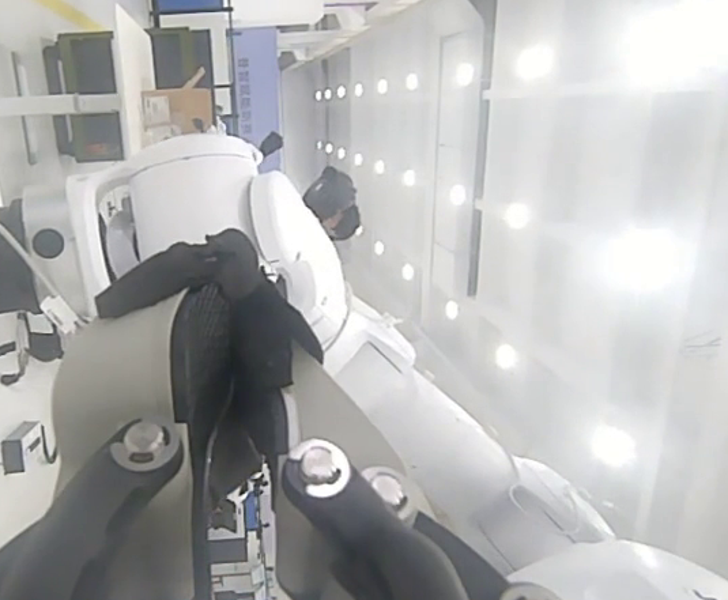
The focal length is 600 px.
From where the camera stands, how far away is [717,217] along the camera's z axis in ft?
15.543

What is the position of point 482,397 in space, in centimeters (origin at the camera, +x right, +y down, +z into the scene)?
(111.3, 101.6, 656.3)

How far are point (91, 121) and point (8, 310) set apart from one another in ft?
10.364

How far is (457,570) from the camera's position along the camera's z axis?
0.275 feet

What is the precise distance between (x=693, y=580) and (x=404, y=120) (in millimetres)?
6936

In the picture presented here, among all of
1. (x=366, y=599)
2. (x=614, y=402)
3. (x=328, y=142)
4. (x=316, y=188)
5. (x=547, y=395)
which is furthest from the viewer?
(x=328, y=142)

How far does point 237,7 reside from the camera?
20.031ft

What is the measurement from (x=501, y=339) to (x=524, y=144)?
1.864 metres

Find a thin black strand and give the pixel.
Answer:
(206, 535)

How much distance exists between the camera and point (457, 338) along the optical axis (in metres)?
6.824

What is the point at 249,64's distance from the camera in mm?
6004

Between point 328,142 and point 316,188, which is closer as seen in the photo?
point 316,188

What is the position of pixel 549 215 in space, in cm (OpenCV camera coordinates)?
(155.7, -74.7, 590.1)

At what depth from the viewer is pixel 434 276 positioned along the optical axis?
7.187 m

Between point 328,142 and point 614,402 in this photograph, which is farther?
point 328,142

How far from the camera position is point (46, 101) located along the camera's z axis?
2.077 meters

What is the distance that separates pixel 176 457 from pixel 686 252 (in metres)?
5.322

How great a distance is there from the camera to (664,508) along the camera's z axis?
508.8 cm
